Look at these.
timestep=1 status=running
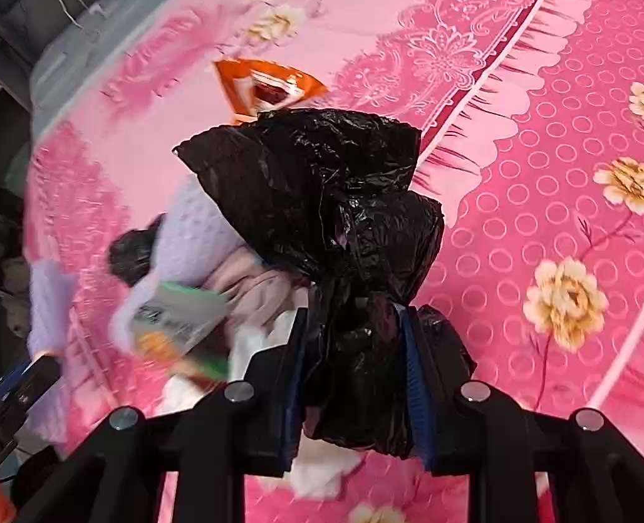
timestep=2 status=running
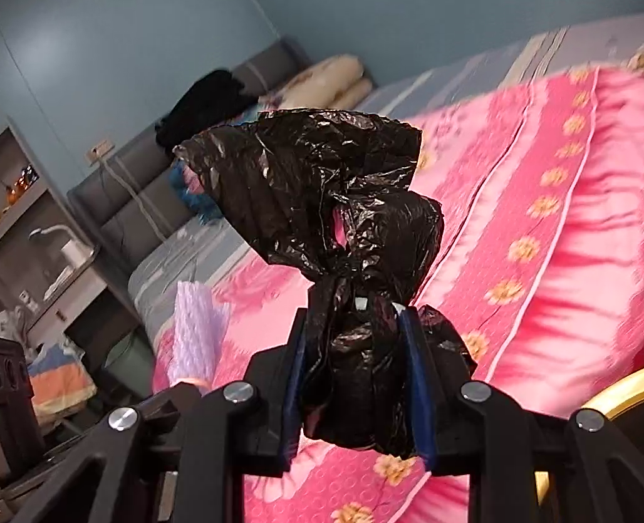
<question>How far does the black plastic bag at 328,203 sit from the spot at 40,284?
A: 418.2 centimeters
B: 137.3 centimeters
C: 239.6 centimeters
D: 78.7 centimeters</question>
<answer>C</answer>
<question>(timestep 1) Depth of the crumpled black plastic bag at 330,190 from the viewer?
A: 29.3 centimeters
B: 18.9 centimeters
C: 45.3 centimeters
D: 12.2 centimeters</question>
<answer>D</answer>
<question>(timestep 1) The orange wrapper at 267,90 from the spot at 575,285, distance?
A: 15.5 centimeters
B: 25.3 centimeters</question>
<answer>B</answer>
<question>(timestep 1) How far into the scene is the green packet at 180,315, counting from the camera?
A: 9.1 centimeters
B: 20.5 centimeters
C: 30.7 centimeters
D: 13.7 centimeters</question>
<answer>B</answer>
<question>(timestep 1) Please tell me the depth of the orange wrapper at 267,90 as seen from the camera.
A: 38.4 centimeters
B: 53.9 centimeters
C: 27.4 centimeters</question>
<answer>C</answer>
